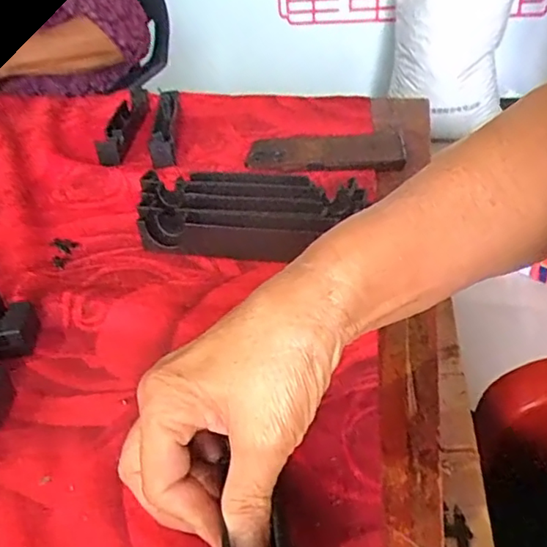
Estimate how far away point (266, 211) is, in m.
0.47
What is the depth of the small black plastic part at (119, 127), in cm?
70.5
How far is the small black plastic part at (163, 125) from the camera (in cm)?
67.2
